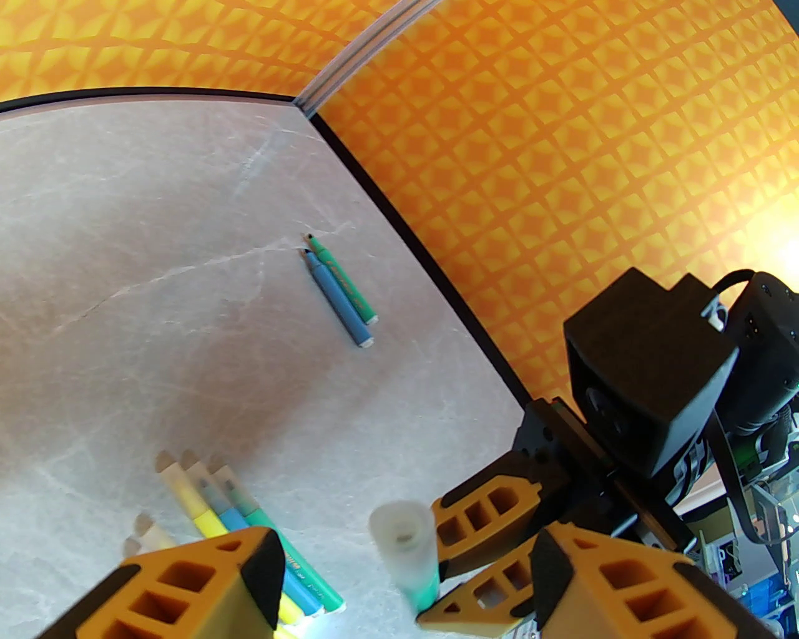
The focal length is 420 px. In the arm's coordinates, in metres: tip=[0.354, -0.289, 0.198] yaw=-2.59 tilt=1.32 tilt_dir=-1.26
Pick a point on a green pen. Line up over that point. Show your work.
Green pen: pixel (320, 251)
Where the gripper would land: (162, 571)
Offset right in the image ≈ 0.070 m
Offset up in the image ≈ 0.344 m
Image right, in the arm's axes = (cos(yaw), sin(yaw)) = (cos(-2.59), sin(-2.59)) = (-0.852, -0.524)
Image up, in the arm's axes = (-sin(yaw), cos(yaw)) = (0.524, -0.852)
Move = offset right * image right + offset up * image up = 0.070 * (-0.852, -0.524) + 0.344 * (0.524, -0.852) = (0.121, -0.330) m
Goal = tip + move = (0.354, -0.289) + (0.121, -0.330) = (0.475, -0.619) m
Length of the move = sqrt(0.121^2 + (-0.330)^2) = 0.351 m
Lined up before moving (within 0.02 m)? 0.351 >= 0.02, so no
